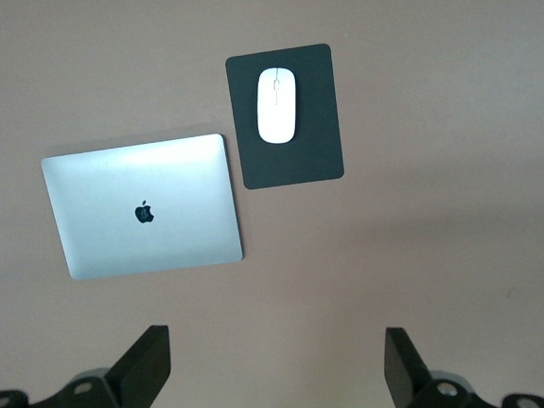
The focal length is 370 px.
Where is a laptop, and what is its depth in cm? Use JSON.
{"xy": [149, 207], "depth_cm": 60.5}
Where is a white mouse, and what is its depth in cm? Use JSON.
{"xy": [276, 80], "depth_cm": 55.0}
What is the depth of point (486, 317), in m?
0.637
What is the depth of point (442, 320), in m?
0.640
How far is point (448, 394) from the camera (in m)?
0.102
